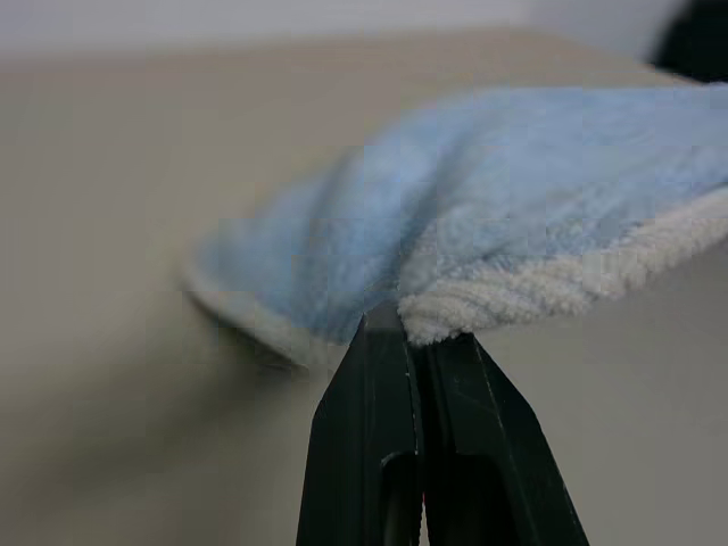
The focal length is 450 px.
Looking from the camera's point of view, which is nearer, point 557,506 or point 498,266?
point 557,506

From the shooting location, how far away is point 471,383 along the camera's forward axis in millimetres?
68

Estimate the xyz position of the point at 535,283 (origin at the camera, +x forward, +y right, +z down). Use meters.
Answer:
(0.073, 0.028, 0.001)

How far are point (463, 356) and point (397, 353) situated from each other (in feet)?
0.04

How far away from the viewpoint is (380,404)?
6.4cm

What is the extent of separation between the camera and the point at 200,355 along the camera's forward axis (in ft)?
0.58

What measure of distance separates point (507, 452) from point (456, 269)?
0.03 meters

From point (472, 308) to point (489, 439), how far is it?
22mm

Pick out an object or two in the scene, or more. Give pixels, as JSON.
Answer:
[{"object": "towel", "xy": [512, 217]}]

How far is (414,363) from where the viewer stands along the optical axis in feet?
0.24

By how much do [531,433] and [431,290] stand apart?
2.7cm

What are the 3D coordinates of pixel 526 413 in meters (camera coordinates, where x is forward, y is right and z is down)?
(0.066, 0.024, 0.021)

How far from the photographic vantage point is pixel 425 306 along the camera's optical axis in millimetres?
76

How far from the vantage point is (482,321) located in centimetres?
7.5

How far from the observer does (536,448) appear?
62 millimetres

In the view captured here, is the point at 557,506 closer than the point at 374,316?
Yes

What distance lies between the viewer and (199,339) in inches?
7.16
